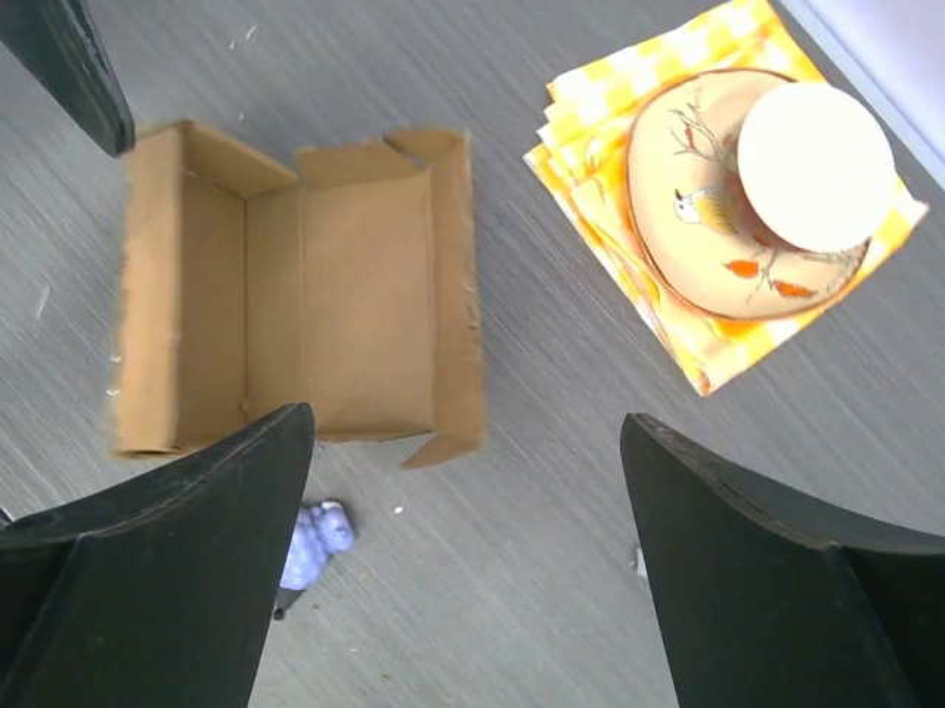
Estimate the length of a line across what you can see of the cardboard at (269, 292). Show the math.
Real size ≈ 21.0 cm
Endpoints: (124, 288), (478, 300)
Size in the image = sqrt((478 - 124)^2 + (300 - 288)^2) = 354 px
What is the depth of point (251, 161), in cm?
36.5
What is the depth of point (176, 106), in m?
0.413
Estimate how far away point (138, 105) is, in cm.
41.0
